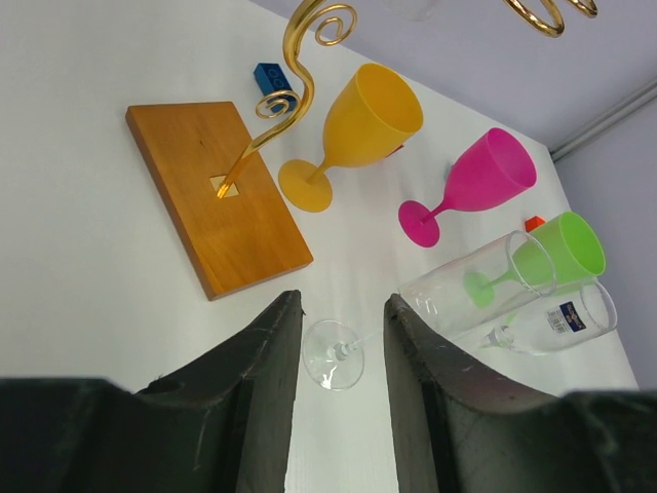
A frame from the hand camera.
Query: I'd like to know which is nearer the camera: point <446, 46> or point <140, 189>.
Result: It's point <140, 189>.
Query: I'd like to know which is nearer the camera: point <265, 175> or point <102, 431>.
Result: It's point <102, 431>.
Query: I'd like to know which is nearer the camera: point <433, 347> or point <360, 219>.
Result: It's point <433, 347>.
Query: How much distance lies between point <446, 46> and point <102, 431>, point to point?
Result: 33.2 in
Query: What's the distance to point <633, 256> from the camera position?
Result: I'd estimate 33.9 in.
